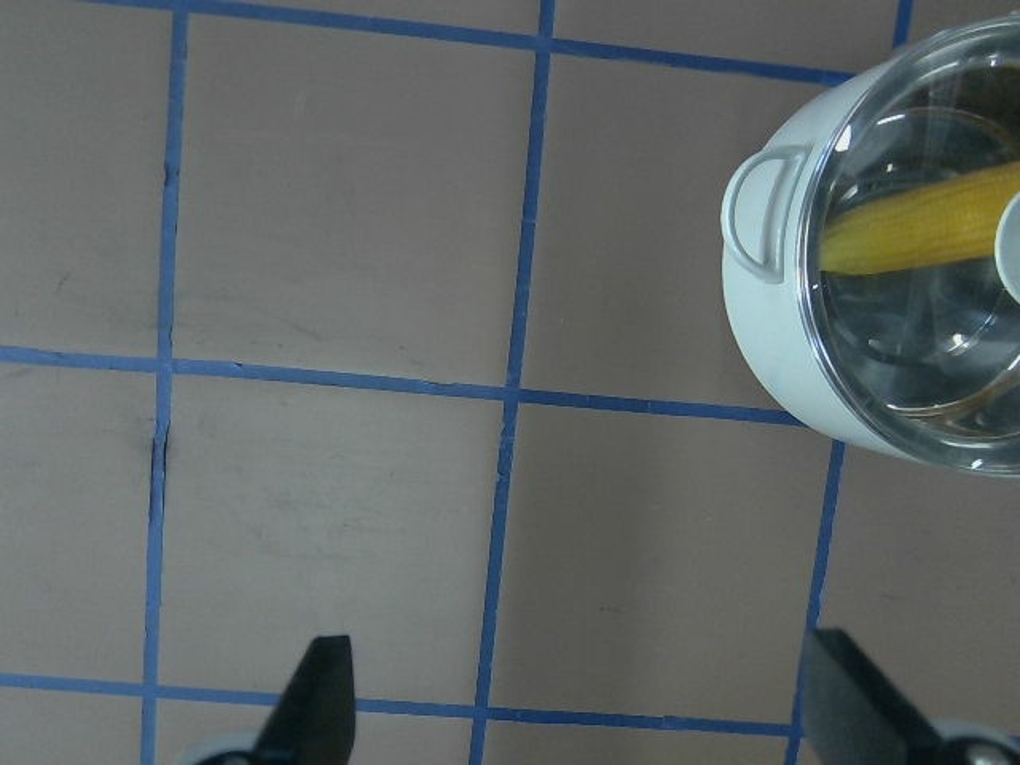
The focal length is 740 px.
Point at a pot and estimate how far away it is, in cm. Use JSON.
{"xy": [765, 319], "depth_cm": 42.8}
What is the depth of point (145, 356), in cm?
50.8
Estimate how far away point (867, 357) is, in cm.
48.5
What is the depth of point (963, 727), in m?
0.56
